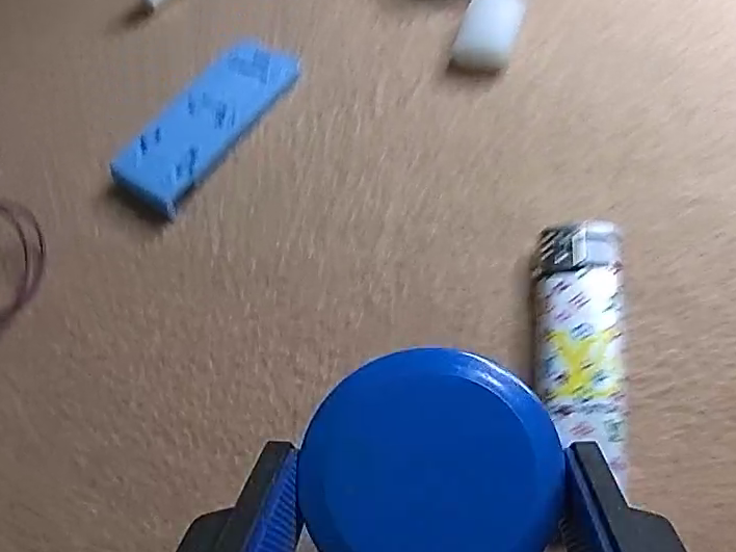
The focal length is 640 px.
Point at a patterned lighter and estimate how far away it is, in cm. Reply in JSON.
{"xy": [577, 331], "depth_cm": 16.8}
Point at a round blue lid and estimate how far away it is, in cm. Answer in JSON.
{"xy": [431, 492], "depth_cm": 11.0}
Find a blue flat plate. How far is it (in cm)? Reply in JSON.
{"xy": [208, 128], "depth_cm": 22.1}
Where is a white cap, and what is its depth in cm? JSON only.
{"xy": [489, 34], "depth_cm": 21.9}
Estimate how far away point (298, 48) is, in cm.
24.3
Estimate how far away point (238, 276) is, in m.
0.20
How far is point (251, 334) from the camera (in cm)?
19.1
